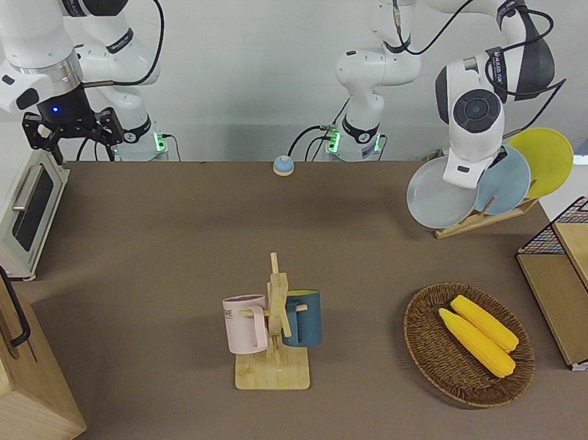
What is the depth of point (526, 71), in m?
0.667
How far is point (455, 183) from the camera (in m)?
0.805
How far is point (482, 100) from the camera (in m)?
0.657
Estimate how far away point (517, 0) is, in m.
0.702
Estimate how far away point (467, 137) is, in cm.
68.6
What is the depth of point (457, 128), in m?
0.685
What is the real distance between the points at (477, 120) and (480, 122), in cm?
0.5
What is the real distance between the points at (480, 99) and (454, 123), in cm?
5.1
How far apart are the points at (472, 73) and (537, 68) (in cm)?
9.4
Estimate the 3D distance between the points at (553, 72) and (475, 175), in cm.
20.3
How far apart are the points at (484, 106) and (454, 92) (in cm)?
6.6
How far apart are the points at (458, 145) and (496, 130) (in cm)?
6.9
